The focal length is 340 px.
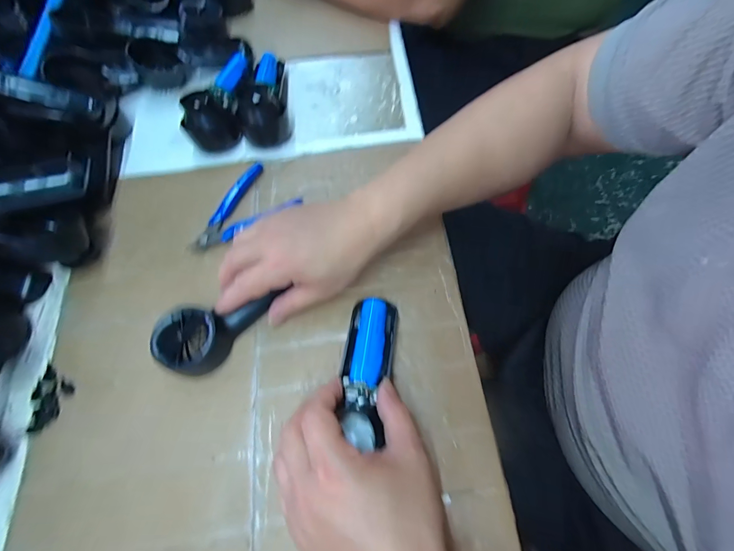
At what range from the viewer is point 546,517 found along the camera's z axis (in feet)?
1.080

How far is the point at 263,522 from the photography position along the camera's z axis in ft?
0.853

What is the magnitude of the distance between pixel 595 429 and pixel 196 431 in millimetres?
331

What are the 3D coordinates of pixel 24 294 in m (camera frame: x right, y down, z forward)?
(-0.348, 0.019, 0.344)

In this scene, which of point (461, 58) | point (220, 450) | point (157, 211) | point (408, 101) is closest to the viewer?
point (220, 450)

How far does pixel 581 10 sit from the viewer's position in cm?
57.0

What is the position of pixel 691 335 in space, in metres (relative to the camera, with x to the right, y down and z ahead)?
(0.213, 0.040, 0.223)

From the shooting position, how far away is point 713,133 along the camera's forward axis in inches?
7.88

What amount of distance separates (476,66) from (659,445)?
0.680 metres

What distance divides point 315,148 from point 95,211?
264 millimetres

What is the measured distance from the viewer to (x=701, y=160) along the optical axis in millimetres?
210

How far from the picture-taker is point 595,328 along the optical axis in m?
0.291

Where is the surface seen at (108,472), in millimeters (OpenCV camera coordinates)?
(-209, 160, 275)

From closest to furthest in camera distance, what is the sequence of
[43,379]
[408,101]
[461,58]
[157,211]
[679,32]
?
[679,32] < [43,379] < [157,211] < [408,101] < [461,58]

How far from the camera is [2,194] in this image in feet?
1.085

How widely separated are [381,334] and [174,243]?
0.243 m

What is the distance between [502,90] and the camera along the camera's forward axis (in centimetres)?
29.8

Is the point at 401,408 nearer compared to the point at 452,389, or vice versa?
the point at 401,408

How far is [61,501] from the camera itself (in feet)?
0.875

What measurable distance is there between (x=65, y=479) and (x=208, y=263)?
206 millimetres

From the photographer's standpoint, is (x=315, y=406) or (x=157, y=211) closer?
(x=315, y=406)

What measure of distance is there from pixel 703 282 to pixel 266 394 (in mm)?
327

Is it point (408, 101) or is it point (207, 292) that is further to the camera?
point (408, 101)
